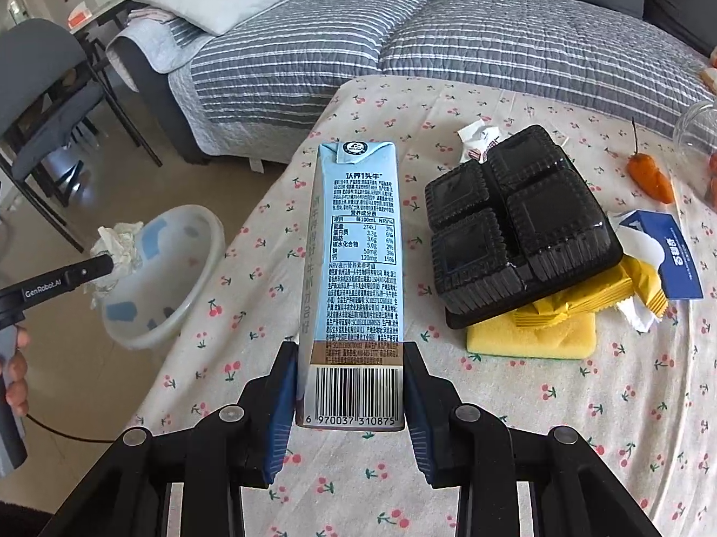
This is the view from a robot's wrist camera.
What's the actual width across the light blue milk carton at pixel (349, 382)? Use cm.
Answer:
3.4 cm
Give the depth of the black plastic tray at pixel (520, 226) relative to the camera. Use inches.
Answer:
6.2 in
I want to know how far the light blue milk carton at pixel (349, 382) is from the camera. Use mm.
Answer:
99 mm
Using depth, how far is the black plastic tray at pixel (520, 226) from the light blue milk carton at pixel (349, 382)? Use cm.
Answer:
12.0 cm
